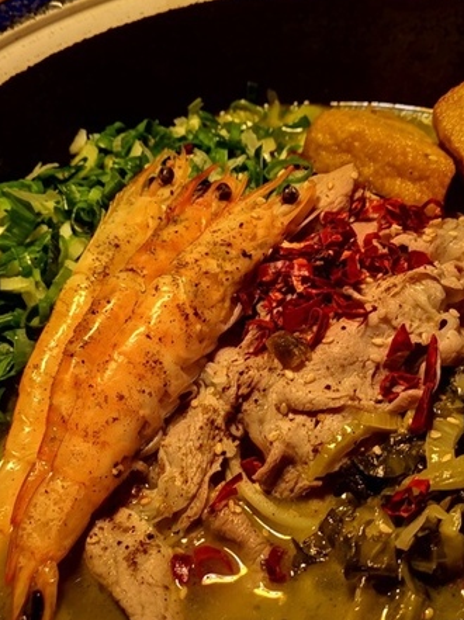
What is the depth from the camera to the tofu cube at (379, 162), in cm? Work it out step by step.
Edges: (310, 125), (452, 180)
Real size across the line of sight ≈ 5.4 cm
Size in pixels = sqrt((452 - 310)^2 + (180 - 125)^2) = 152 px
Focal length ≈ 930 px
Distance = focal length * real size / size in pixels = 930 * 5.4 / 152 = 33.0 cm
